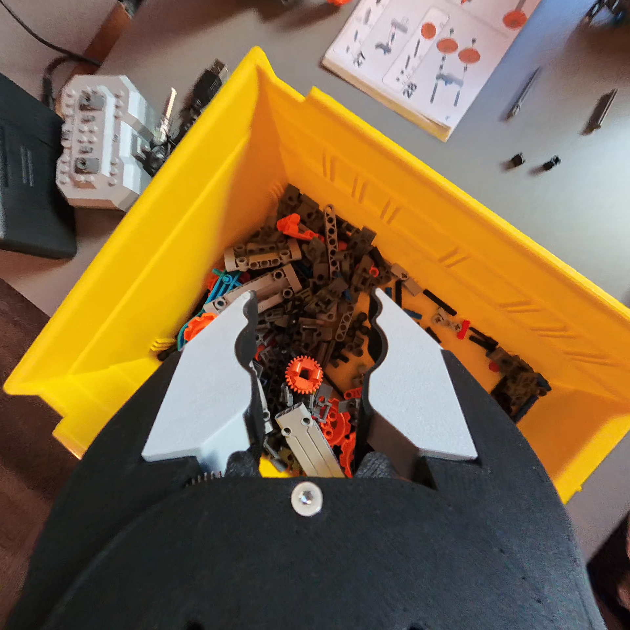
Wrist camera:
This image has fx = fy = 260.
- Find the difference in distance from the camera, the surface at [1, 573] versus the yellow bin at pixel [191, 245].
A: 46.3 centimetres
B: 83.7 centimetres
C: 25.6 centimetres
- B
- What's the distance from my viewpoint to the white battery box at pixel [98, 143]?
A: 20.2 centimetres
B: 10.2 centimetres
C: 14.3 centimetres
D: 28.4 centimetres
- A
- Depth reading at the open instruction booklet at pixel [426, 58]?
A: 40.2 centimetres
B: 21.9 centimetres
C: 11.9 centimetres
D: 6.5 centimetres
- B
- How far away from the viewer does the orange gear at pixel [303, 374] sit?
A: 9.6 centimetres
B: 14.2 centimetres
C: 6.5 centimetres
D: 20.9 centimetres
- D
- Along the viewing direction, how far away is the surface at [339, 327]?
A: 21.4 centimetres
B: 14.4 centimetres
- A
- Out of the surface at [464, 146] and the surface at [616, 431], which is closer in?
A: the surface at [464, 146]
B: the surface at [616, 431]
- B
